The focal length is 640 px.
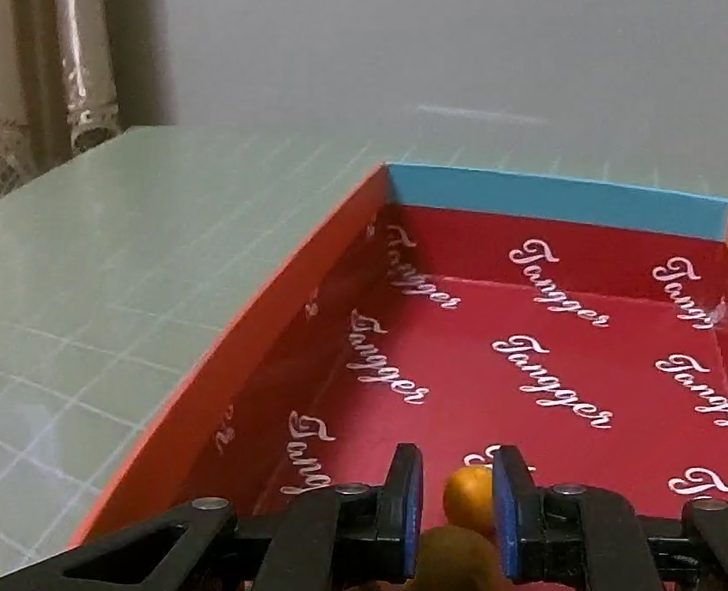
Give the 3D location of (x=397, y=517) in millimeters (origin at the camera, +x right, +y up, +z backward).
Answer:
(5, -36, -101)

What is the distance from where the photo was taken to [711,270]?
26.4cm

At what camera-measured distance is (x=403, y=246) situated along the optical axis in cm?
30.9

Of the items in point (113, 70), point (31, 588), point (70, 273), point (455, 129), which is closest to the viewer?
point (31, 588)

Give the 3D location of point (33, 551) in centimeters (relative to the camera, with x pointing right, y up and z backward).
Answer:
(-10.9, -8.0, -17.6)

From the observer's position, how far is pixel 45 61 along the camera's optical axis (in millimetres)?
601

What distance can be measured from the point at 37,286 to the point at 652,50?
18.46 inches

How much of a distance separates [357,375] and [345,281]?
0.04 meters

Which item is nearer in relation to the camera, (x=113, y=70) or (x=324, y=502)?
(x=324, y=502)

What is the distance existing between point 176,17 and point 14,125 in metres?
0.20

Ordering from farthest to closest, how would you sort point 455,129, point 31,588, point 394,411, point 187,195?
point 455,129 > point 187,195 > point 394,411 > point 31,588

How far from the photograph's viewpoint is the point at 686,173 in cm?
45.2

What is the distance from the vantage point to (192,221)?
1.292 ft

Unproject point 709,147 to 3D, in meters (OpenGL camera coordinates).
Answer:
(0.278, 0.124, -0.460)

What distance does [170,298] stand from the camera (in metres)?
0.31

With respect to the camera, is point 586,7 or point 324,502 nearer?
point 324,502

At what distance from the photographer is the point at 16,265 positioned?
0.35m

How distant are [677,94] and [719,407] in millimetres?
337

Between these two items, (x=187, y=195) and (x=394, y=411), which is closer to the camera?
(x=394, y=411)

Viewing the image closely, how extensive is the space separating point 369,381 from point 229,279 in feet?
0.38

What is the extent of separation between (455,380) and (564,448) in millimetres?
53

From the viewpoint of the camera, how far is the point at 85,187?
0.47 metres

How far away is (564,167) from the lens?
475 millimetres
